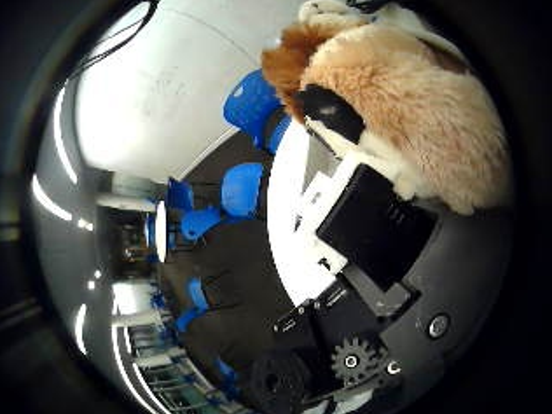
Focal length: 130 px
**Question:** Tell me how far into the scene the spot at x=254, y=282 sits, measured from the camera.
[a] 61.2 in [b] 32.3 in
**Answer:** [a] 61.2 in

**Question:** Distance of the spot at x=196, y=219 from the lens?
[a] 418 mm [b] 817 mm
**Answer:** [b] 817 mm

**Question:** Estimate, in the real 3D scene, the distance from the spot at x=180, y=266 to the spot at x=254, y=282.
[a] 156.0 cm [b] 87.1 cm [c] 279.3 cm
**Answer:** [c] 279.3 cm

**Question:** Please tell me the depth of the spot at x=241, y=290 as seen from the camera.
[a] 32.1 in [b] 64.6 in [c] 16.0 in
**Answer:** [b] 64.6 in

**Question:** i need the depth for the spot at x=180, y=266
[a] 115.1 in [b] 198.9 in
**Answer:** [a] 115.1 in

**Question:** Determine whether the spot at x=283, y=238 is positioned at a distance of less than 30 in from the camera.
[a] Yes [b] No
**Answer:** [a] Yes

